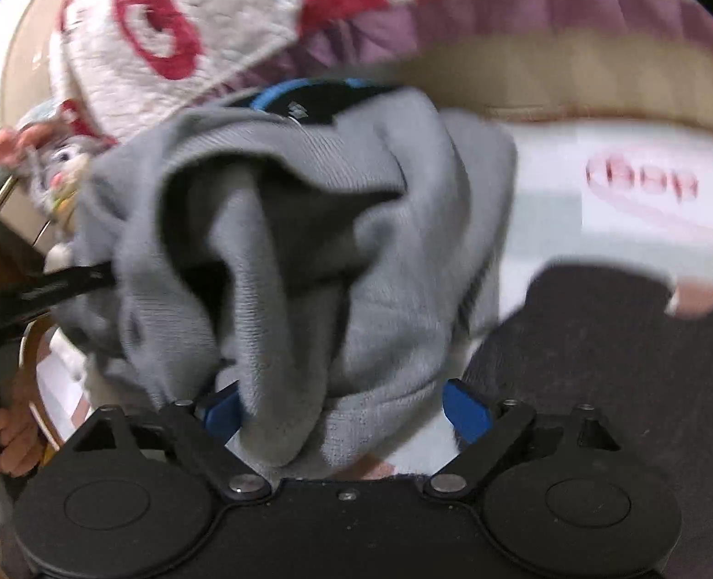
Has the surface at (x=321, y=452) got more than 10 inches of space between it and the camera? (Y/N)
N.
So how far is the surface at (x=342, y=431) from the surface at (x=594, y=168)? A rough figure will do.
About 10 inches.
What distance separates the surface at (x=594, y=168) from the camera? A rough figure will do.
Approximately 8 inches.
